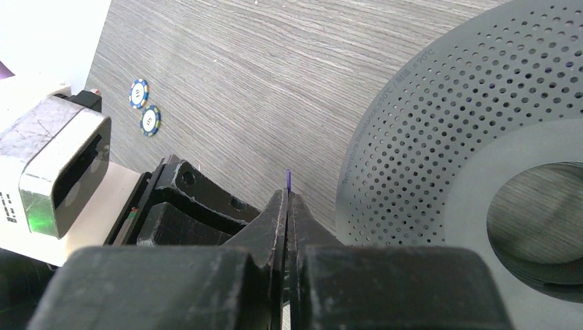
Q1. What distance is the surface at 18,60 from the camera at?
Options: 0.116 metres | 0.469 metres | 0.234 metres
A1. 0.469 metres

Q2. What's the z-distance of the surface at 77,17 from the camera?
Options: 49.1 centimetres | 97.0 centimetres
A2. 49.1 centimetres

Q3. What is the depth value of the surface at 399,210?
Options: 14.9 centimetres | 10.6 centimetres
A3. 14.9 centimetres

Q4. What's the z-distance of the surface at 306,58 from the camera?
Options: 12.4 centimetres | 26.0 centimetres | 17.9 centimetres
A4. 26.0 centimetres

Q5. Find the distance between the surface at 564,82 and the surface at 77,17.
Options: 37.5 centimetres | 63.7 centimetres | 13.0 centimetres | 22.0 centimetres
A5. 63.7 centimetres

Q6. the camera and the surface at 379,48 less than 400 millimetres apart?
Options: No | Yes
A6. Yes

